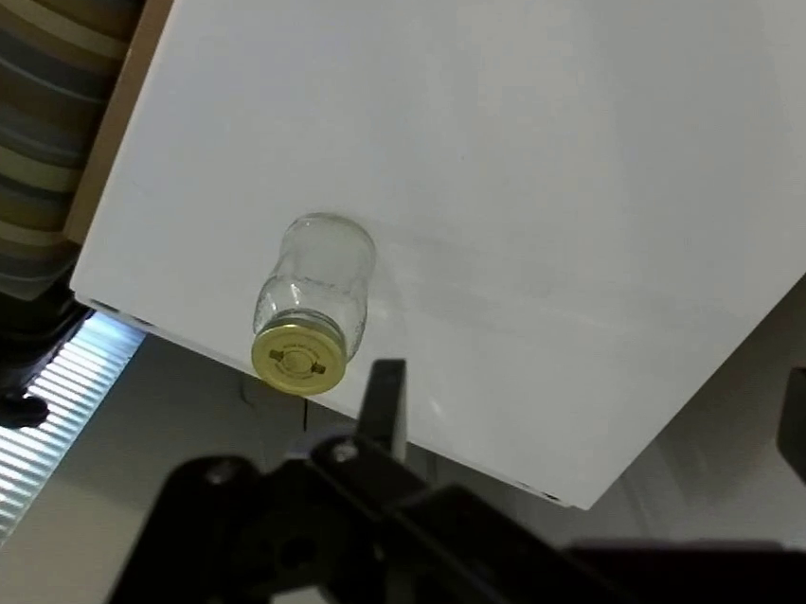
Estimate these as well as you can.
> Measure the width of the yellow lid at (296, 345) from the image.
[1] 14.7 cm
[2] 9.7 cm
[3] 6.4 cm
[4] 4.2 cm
3
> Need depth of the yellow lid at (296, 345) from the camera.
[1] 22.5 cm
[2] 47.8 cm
2
